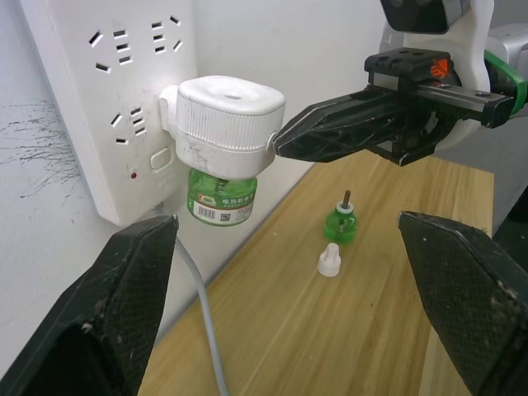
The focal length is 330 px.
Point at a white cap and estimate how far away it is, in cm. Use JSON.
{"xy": [329, 260], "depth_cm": 39.2}
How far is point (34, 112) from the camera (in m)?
0.166
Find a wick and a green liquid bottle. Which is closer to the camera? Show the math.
Wick: at (346, 197), depth ≈ 42.8 cm
Green liquid bottle: at (221, 198), depth ≈ 19.6 cm
Compare the depths: 19.6 < 42.8
Answer: green liquid bottle
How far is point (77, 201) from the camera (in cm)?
20.4
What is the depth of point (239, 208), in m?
0.205
